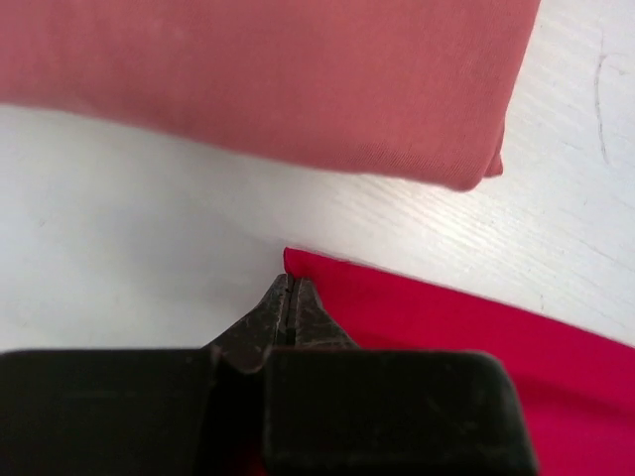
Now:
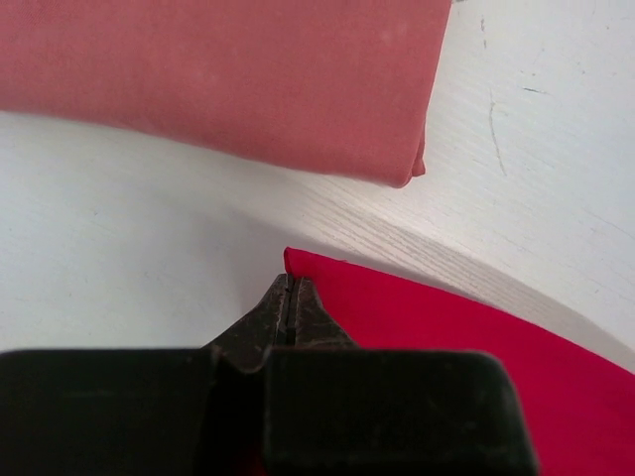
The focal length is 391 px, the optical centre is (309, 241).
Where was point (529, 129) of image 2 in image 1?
out of view
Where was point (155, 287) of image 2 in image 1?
[133, 312]
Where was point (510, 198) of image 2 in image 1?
[608, 196]
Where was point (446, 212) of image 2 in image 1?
[518, 215]
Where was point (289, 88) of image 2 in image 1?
[302, 46]
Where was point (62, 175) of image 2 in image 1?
out of view
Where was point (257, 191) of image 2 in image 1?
[260, 189]
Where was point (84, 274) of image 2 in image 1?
[42, 296]
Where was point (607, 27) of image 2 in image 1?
out of view
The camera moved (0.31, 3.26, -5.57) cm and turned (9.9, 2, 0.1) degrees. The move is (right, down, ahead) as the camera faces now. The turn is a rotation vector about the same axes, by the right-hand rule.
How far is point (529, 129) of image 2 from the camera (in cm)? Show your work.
Match in image 1: out of view, so can't triangulate
Estimated depth ≈ 21.4 cm
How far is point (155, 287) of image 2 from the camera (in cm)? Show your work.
Match in image 1: (133, 312)
Lens distortion: small
Without the rotation = (133, 312) rotated by (-9.9, -2, -0.1) degrees = (107, 387)
Shift in y = 387 − 287 = 100 px
Pixels from centre = 387 − 241 = 146 px
Depth = (focal length × move down − pixels from centre × move ahead) / shift = (391 × 3.26 − 146 × (-5.57)) / 100 = (1274.66 − (-813.22)) / 100 = 2087.88 / 100 = 20.9 cm
